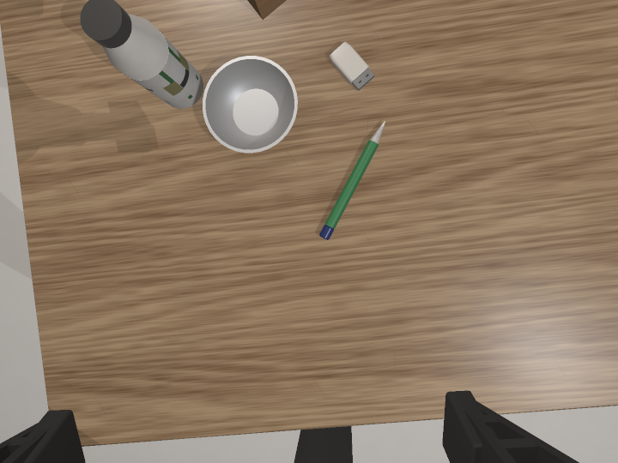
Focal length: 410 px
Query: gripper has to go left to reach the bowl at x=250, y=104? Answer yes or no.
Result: yes
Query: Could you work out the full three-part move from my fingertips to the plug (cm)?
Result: right 6.0 centimetres, up 11.5 centimetres and forward 33.7 centimetres
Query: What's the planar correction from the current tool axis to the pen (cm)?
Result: right 6.0 centimetres and up 0.6 centimetres
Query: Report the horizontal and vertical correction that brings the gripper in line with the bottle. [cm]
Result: left 10.8 centimetres and up 11.7 centimetres
